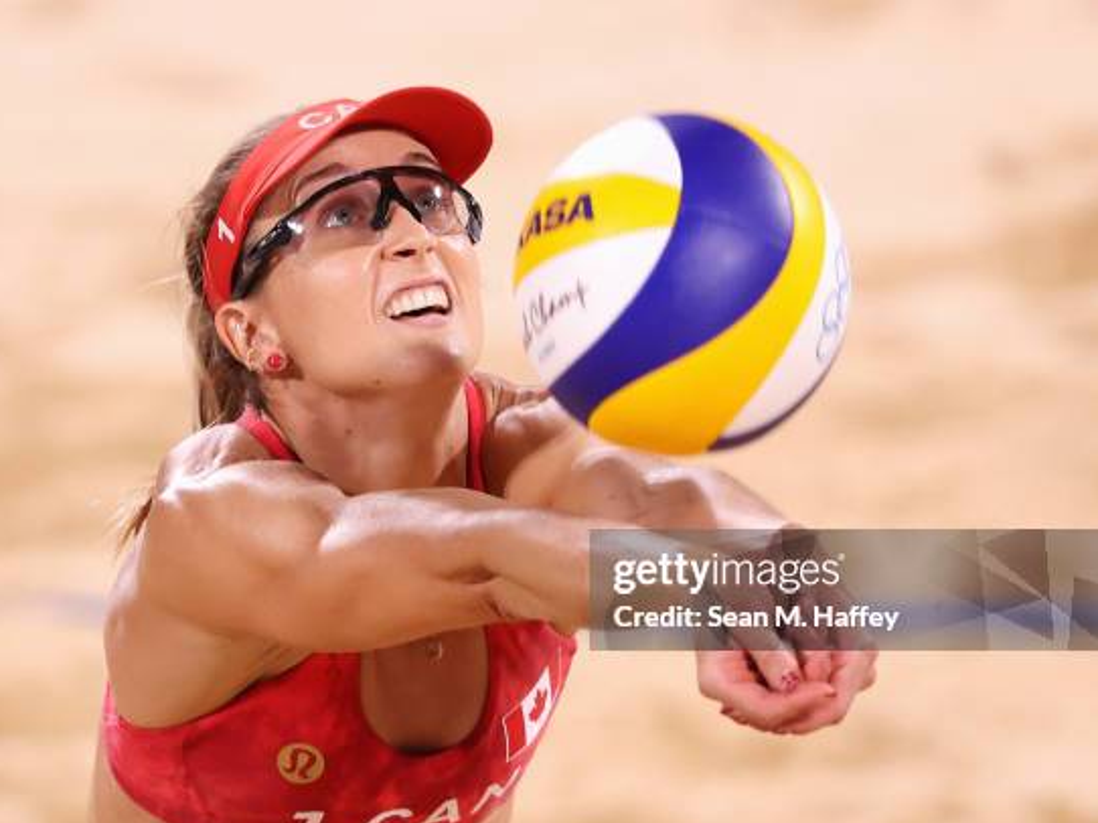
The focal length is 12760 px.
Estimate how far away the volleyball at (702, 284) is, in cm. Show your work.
Opposite edges: (681, 113), (681, 455)
Actual size ~ 19.8 cm
Size in the image = 455 - 113 = 342 px
Depth = focal length * actual size / size in the image = 12760 * 19.8 / 342 = 738.7 cm
